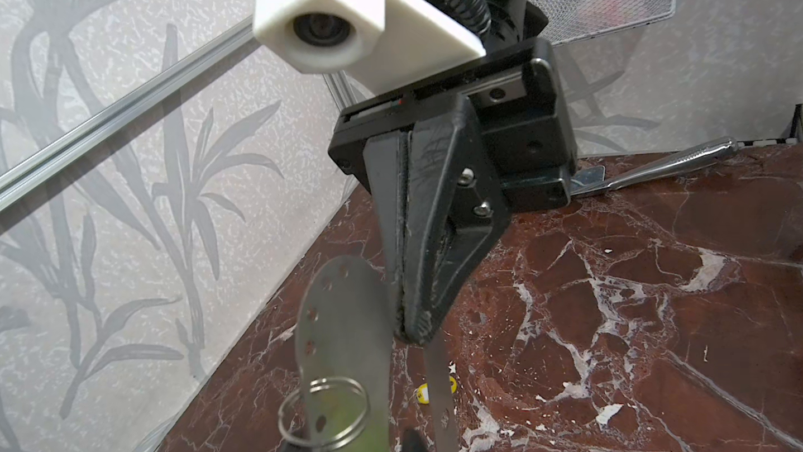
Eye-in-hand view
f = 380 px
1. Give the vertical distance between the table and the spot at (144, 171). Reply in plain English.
Its height is 297 mm.
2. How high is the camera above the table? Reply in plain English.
It's 408 mm up.
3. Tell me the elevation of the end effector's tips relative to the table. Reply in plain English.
The drop is 321 mm.
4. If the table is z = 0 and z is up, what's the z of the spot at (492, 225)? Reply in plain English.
It's 293 mm up.
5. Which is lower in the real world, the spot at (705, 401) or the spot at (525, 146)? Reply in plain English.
The spot at (705, 401) is lower.
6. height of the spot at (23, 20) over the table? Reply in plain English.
It's 517 mm up.
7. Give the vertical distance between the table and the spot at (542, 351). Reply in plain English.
Its height is 0 mm.
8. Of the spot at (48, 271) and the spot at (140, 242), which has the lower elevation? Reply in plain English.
The spot at (140, 242) is lower.
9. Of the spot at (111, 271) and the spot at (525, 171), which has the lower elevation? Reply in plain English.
The spot at (111, 271) is lower.
